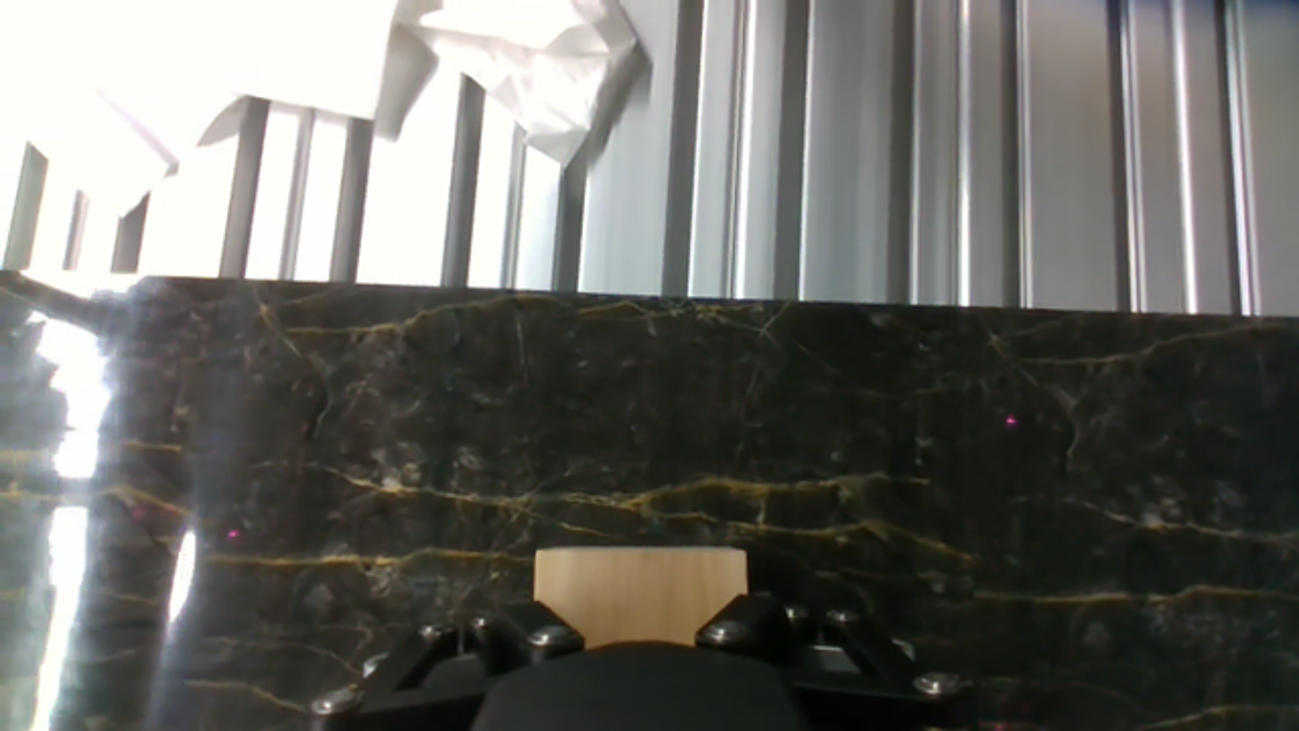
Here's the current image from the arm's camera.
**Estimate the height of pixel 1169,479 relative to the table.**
0 mm

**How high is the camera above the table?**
316 mm

